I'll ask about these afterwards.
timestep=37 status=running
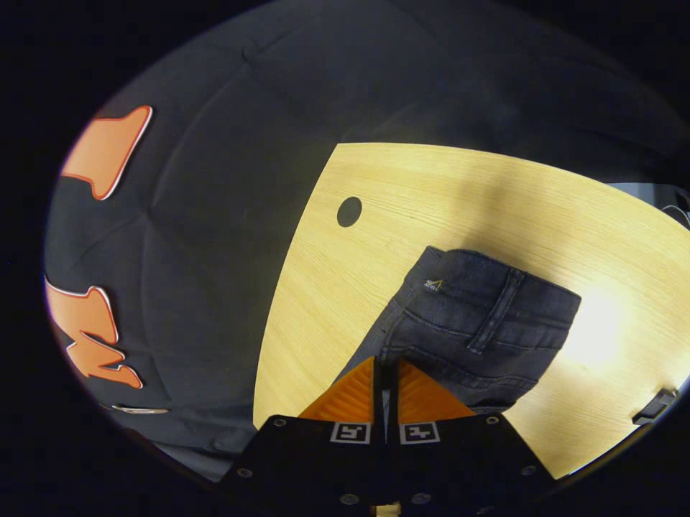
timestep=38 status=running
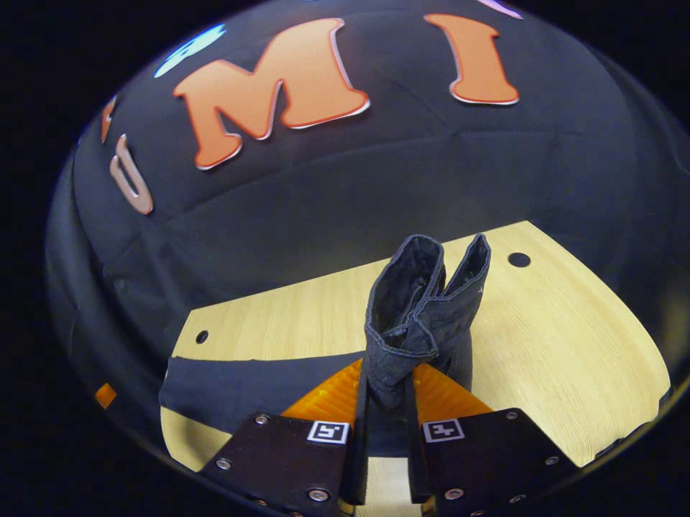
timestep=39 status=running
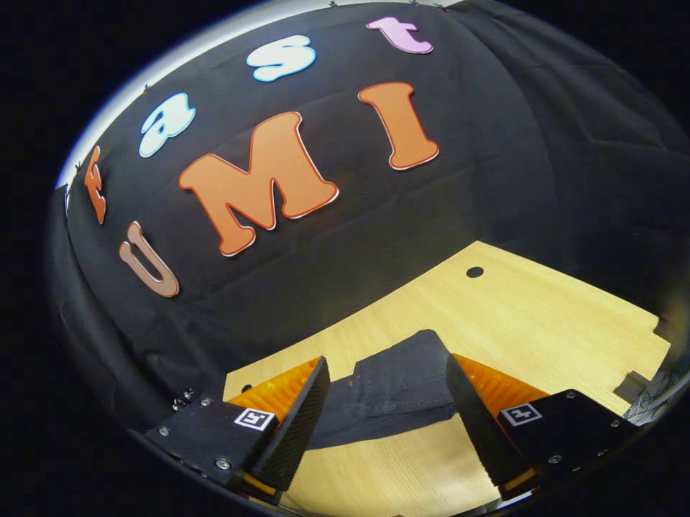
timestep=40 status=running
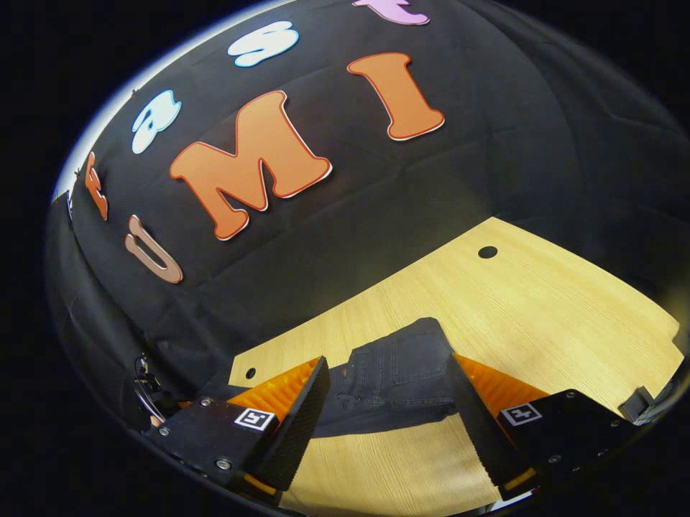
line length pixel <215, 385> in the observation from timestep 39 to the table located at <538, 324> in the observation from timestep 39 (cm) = 113.7
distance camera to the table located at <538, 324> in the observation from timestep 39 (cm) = 34.8
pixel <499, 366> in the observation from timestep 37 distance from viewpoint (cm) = 13.2
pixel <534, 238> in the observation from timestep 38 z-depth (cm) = 46.8
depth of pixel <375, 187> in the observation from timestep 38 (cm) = 43.1
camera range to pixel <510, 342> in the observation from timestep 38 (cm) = 27.6
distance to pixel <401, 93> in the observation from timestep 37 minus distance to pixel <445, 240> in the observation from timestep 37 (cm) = 16.9
